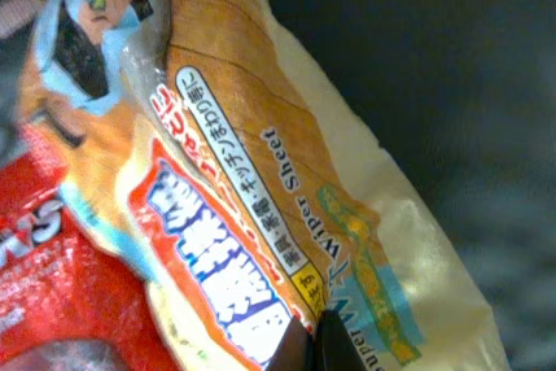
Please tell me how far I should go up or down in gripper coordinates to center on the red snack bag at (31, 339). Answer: 54 mm down
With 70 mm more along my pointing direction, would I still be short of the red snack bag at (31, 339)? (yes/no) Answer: no
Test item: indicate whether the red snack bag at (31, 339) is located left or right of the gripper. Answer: left
